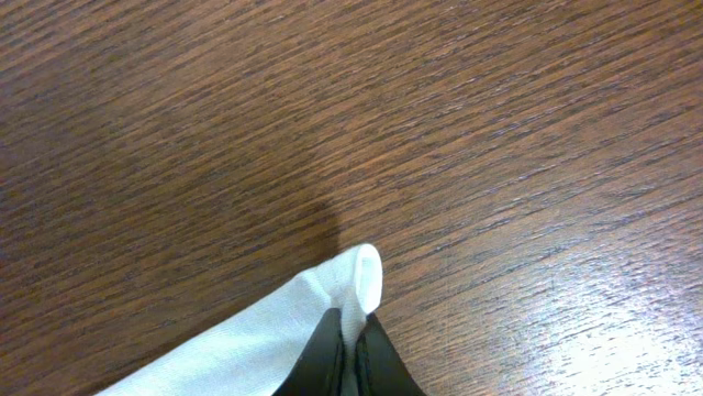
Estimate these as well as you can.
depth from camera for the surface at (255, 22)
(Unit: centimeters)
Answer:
about 9.4 cm
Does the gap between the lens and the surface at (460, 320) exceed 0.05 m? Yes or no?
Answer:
yes
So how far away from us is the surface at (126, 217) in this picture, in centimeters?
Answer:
about 10.0 cm
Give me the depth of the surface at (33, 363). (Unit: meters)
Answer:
about 0.105 m
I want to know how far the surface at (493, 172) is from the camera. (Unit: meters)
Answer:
about 0.094 m
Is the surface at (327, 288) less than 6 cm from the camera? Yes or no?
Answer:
no
